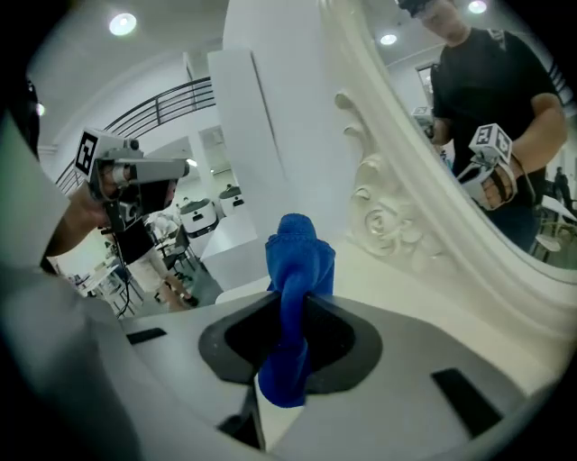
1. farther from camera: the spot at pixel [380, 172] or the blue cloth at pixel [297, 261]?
spot at pixel [380, 172]
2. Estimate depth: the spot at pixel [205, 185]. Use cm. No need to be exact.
236
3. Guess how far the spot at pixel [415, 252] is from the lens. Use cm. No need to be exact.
17
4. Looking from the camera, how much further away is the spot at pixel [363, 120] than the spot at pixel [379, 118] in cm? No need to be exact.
3
